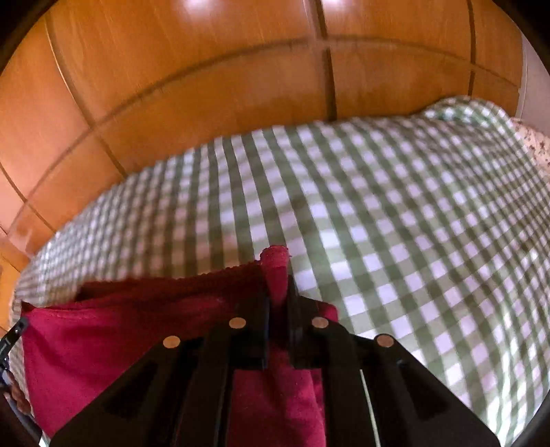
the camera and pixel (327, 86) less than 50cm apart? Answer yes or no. yes
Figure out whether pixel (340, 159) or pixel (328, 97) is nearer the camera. pixel (340, 159)
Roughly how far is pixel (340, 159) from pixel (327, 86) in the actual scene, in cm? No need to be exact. 15
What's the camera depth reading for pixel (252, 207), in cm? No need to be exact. 21
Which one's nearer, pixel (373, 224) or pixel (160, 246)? pixel (373, 224)
